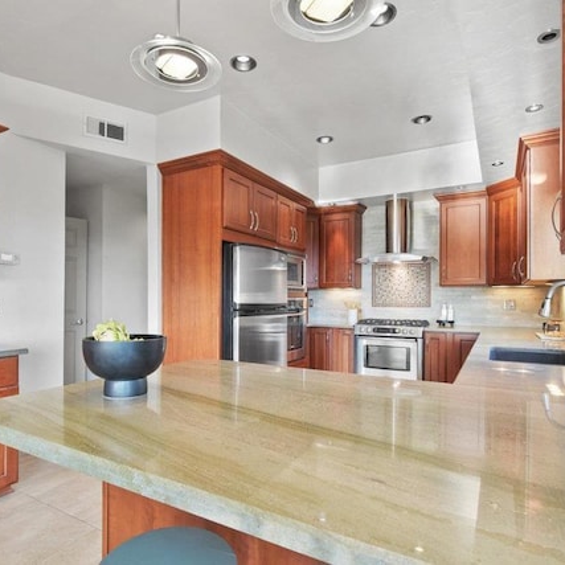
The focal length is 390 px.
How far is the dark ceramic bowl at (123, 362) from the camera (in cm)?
110.6
